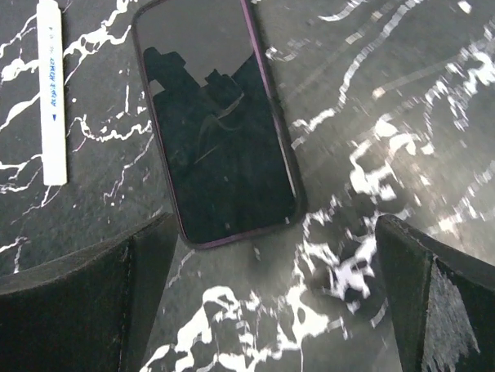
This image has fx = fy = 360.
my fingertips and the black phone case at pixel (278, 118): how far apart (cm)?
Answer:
~6.4 cm
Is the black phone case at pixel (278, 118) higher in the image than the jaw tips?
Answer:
Yes
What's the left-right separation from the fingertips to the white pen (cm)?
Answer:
Left: 14.8 cm
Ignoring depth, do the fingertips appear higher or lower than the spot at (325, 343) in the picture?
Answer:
Higher
